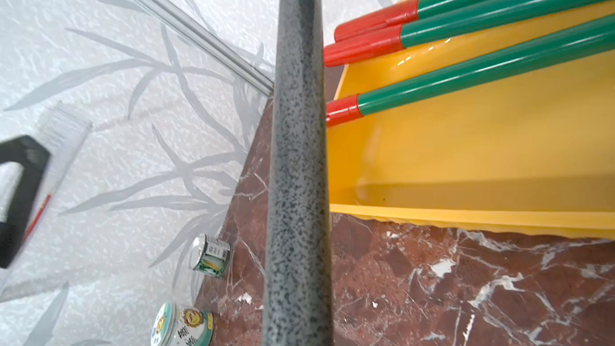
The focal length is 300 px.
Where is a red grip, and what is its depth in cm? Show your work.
Location: (400, 14)
Edges: (334, 32), (417, 8)
Span in pixels = √((417 - 334)² + (32 - 8)²) = 86 px
Real span ≈ 10.3 cm
Distance from the camera = focal length · real span / span in pixels = 300 · 10.3 / 86 = 35.9 cm
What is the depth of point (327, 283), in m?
0.09
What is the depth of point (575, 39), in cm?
21.7
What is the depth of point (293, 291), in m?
0.09
